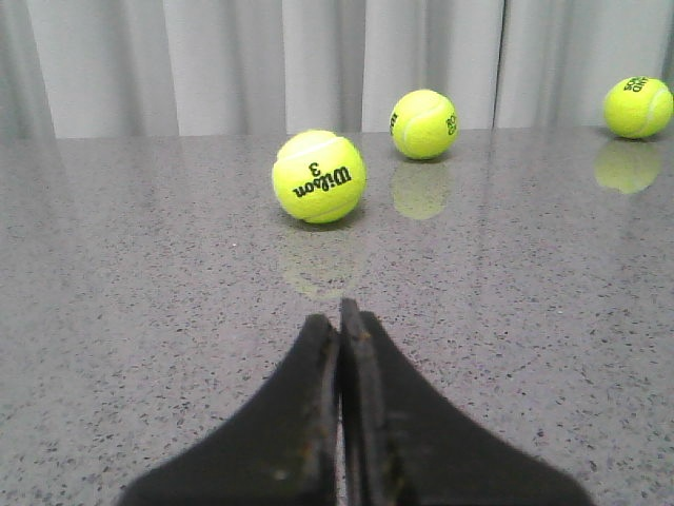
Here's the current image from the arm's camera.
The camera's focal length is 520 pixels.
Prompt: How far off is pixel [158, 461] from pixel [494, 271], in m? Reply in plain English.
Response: Around 0.215m, point to point.

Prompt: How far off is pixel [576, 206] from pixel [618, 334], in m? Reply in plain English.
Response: Around 0.176m, point to point.

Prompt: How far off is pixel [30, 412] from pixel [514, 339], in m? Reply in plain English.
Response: Around 0.225m, point to point.

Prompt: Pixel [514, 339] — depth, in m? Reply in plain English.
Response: Depth: 0.257m.

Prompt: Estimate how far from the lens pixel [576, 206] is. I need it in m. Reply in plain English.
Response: Roughly 0.410m from the viewpoint.

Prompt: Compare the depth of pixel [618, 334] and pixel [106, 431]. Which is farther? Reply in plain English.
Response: Pixel [618, 334] is farther.

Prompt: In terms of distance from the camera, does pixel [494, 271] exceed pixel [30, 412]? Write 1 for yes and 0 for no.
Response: 1

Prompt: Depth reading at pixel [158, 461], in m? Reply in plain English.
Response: About 0.198m from the camera.

